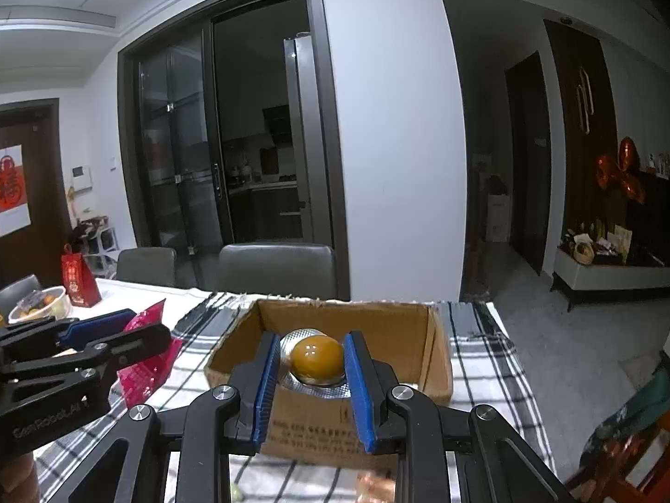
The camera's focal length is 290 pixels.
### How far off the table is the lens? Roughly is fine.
0.32 meters

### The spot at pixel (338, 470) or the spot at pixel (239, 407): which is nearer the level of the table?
the spot at pixel (338, 470)

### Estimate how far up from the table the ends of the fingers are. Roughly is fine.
0.24 meters

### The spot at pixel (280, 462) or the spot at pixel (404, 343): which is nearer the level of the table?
the spot at pixel (280, 462)

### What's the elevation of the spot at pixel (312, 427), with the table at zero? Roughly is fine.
0.09 meters

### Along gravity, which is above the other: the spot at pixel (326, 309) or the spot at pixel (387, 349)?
the spot at pixel (326, 309)

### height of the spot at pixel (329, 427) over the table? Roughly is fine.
0.10 meters

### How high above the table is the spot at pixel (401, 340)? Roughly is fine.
0.10 meters

